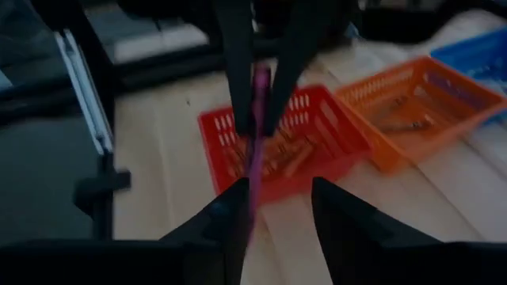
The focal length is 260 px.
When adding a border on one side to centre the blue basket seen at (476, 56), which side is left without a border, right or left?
left
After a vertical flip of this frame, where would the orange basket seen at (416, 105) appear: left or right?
right
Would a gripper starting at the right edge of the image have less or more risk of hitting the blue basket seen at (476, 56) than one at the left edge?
more
